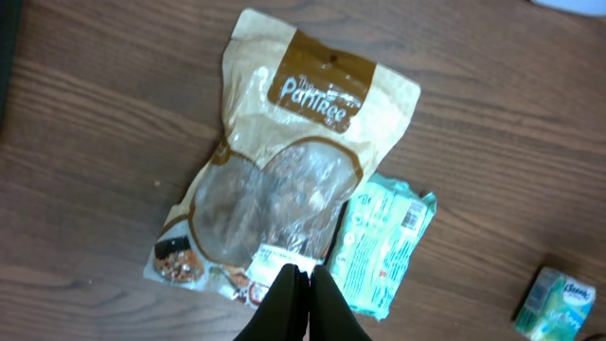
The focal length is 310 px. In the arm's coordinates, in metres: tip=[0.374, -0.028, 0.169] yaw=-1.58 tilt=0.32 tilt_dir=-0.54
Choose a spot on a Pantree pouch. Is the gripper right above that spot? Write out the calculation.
Pantree pouch: pixel (318, 105)
Where the gripper would land: (271, 184)
Offset right in the picture ≈ 0.036 m
Offset up in the picture ≈ 0.057 m
Picture right, in the arm's axes = (cos(yaw), sin(yaw)) = (cos(-1.58), sin(-1.58)) = (-0.009, -1.000)
Picture up, in the arm's axes = (-sin(yaw), cos(yaw)) = (1.000, -0.009)
Move = offset right × picture right + offset up × picture up = 0.036 × (-0.009, -1.000) + 0.057 × (1.000, -0.009) = (0.057, -0.037) m
Target = tip + move = (0.374, -0.028) + (0.057, -0.037) = (0.431, -0.065) m
Distance to move = √(0.057² + (-0.037)²) = 0.068 m
Lined up (within 0.02 m)? 0.068 ≥ 0.02, so no
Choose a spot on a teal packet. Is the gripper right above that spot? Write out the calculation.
Teal packet: pixel (388, 216)
Where the gripper would land: (271, 184)
Offset right in the picture ≈ 0.102 m
Offset up in the picture ≈ -0.035 m
Picture right, in the arm's axes = (cos(yaw), sin(yaw)) = (cos(-1.58), sin(-1.58)) = (-0.009, -1.000)
Picture up, in the arm's axes = (-sin(yaw), cos(yaw)) = (1.000, -0.009)
Move = offset right × picture right + offset up × picture up = 0.102 × (-0.009, -1.000) + (-0.035) × (1.000, -0.009) = (-0.036, -0.102) m
Target = tip + move = (0.374, -0.028) + (-0.036, -0.102) = (0.338, -0.130) m
Distance to move = √((-0.036)² + (-0.102)²) = 0.108 m
Lined up (within 0.02 m)? 0.108 ≥ 0.02, so no
